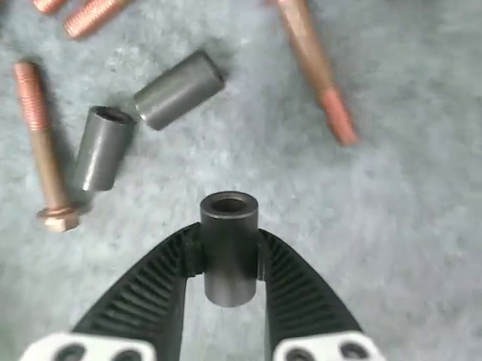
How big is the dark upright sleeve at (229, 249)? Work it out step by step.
Real size ≈ 4.3 cm
Endpoints: (229, 191), (229, 307)
Size in pixels = 307 - 191 = 116 px
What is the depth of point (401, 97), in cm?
14.7
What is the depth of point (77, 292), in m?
0.19
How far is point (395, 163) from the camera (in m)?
0.16
